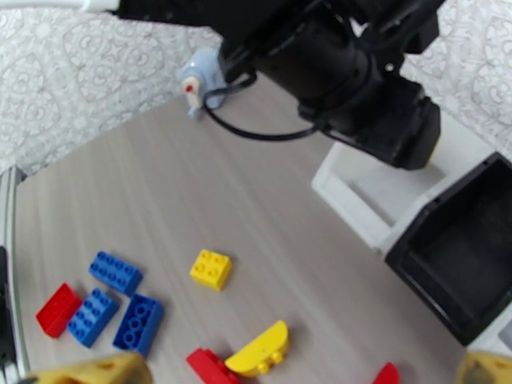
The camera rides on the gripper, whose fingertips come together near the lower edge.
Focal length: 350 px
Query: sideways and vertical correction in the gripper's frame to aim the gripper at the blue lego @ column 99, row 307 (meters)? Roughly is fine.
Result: 0.22 to the left; 0.15 down
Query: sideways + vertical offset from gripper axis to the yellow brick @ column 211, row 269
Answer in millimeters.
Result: 99 to the left; 130 down
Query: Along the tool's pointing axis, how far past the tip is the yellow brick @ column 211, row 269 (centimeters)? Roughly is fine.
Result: 22
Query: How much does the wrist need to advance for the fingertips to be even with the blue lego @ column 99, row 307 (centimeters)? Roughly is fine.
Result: 17
